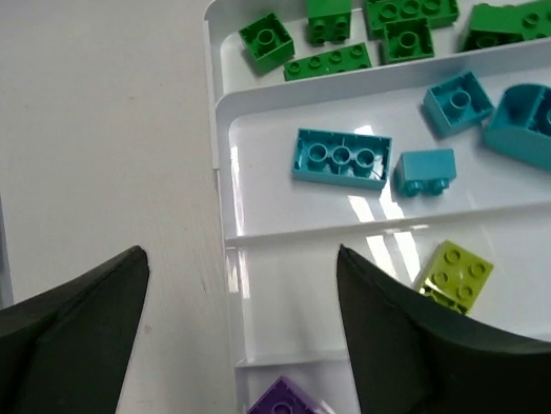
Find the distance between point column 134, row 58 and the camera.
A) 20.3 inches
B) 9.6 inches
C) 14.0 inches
C
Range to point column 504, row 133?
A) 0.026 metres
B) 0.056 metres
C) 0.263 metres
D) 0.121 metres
C
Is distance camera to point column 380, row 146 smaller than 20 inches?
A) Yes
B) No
A
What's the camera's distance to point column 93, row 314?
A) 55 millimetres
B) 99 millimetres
B
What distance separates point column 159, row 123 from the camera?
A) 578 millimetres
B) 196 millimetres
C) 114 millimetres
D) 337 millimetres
D
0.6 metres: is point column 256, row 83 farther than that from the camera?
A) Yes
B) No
B
